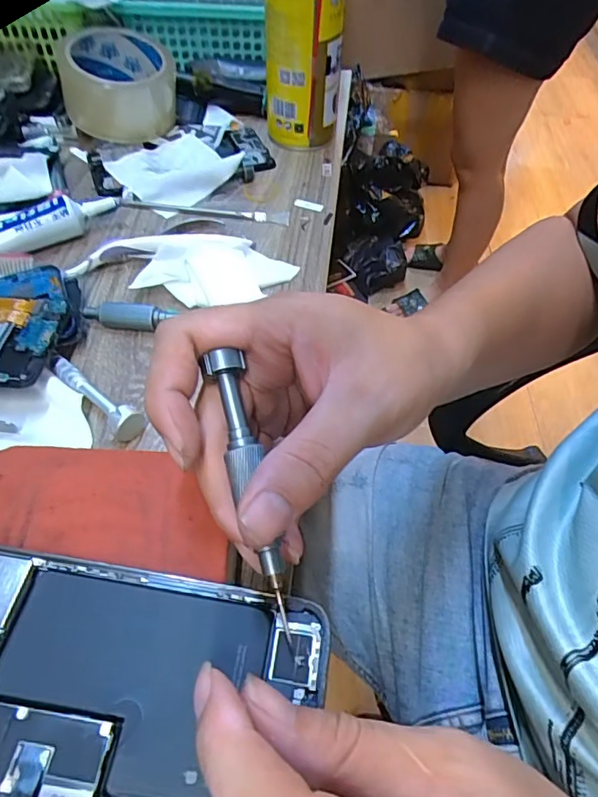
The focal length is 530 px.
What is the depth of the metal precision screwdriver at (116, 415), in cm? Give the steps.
Edges: (58, 357), (138, 437)
Actual size across the view ≈ 6.4 cm
Apparent size = √((138 - 58)² + (437 - 357)²) = 113 px
Distance from the camera = focal length · actual size / apparent size = 530 · 6.4 / 113 = 30.0 cm
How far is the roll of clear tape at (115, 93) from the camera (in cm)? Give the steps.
Edges: (60, 85), (175, 85)
Actual size across the view ≈ 10.7 cm
Apparent size = 175 - 60 = 115 px
Distance from the camera = focal length · actual size / apparent size = 530 · 10.7 / 115 = 49.3 cm
